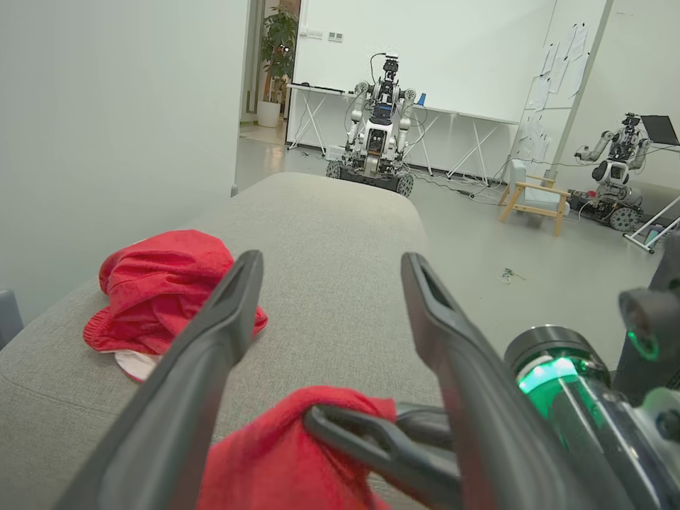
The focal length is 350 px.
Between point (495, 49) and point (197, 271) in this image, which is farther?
point (495, 49)

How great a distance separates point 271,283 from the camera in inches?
18.18

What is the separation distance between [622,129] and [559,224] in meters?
1.139

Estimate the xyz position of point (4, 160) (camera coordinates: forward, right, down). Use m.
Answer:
(0.493, -0.526, -0.148)

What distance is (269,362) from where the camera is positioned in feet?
1.137

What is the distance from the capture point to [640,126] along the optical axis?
103.66 inches

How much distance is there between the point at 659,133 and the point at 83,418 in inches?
138.45

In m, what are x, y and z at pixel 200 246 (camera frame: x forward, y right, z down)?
(0.335, -0.137, -0.008)

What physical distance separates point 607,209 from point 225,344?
350.8 cm

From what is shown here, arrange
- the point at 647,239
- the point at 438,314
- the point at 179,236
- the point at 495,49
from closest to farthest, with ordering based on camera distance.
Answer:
the point at 438,314 → the point at 179,236 → the point at 647,239 → the point at 495,49

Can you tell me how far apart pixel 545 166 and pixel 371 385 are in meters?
3.001

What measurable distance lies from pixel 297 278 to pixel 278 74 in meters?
4.214

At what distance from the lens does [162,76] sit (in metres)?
0.811

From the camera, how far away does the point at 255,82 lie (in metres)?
4.131

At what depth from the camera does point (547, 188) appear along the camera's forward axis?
226.0cm

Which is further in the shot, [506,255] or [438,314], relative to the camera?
[506,255]

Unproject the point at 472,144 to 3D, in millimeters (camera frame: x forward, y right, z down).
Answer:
(3435, 1317, -1105)

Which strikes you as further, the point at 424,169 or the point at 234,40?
the point at 424,169

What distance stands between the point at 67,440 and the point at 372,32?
3.703m

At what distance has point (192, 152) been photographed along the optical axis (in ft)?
3.369

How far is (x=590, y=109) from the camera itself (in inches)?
106.83

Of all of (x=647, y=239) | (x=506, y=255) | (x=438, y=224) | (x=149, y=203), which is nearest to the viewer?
(x=149, y=203)

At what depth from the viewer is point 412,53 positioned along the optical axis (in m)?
3.173
